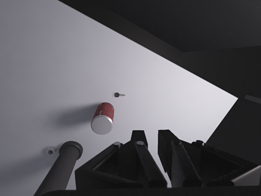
**The key at (118, 94) or the can at (103, 119): which one is farther away from the camera?**
the key

**What's the 3D distance the can at (103, 119) to the surface at (84, 56)?**
22.1 centimetres

**Please report the distance between the lens and the surface at (36, 67).**
41.6 centimetres

